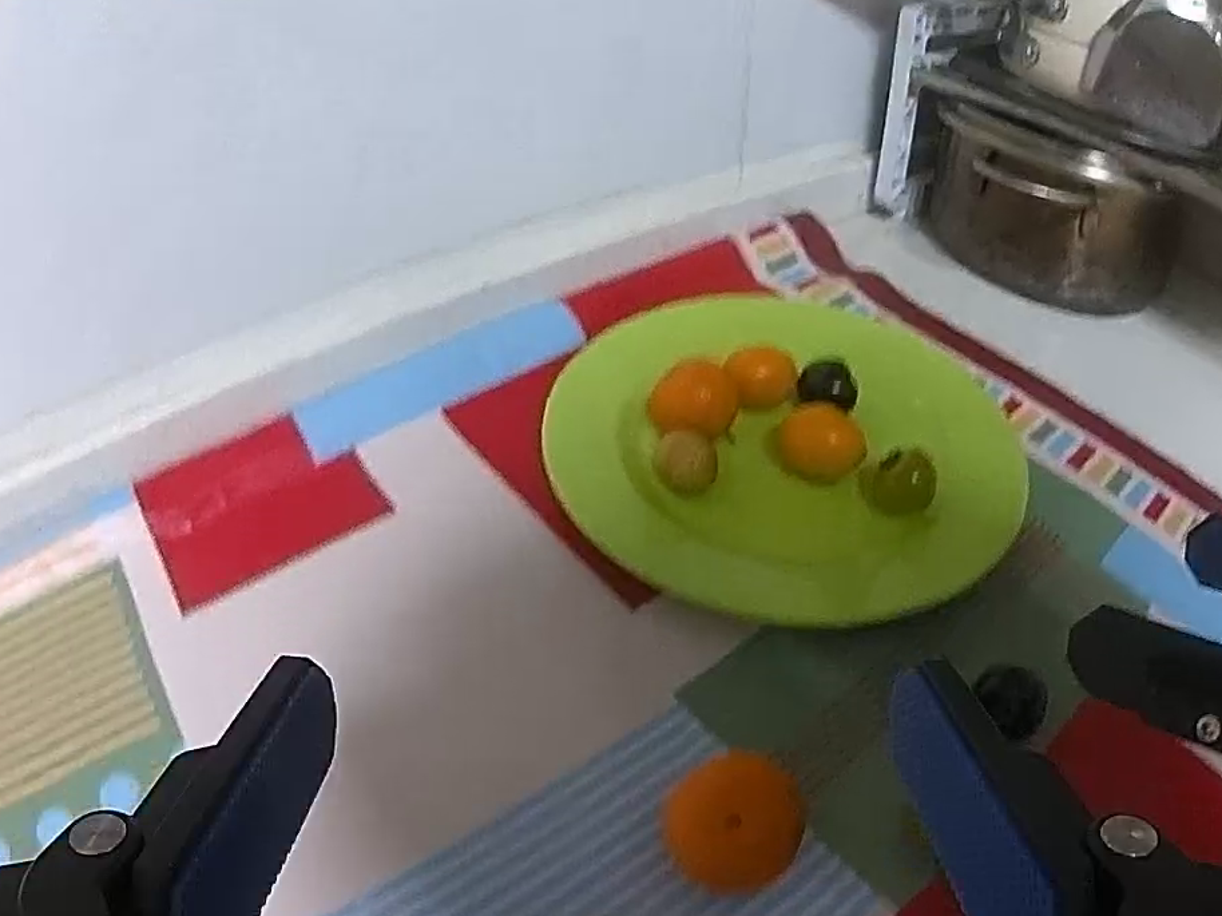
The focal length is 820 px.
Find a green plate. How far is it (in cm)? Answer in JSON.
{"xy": [766, 546], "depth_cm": 32.2}
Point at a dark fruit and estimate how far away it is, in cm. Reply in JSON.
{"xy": [825, 383], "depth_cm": 37.2}
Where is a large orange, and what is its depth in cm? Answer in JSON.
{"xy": [737, 817], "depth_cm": 20.7}
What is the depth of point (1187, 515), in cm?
33.5
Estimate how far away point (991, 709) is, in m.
0.25
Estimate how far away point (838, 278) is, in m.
0.49
